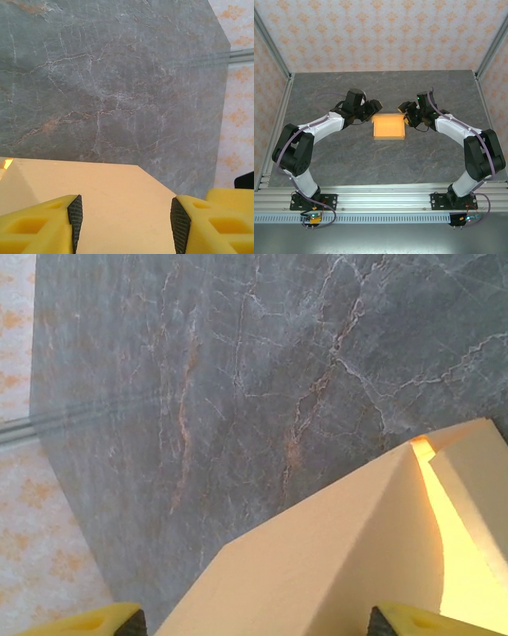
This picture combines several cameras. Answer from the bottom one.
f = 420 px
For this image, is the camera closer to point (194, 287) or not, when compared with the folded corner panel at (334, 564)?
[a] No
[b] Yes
a

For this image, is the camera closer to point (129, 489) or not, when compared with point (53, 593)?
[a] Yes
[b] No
a

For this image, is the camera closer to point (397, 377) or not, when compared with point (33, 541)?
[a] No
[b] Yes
b

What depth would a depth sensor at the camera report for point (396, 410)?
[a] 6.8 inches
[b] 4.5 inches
a

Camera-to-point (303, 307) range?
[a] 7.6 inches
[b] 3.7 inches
a

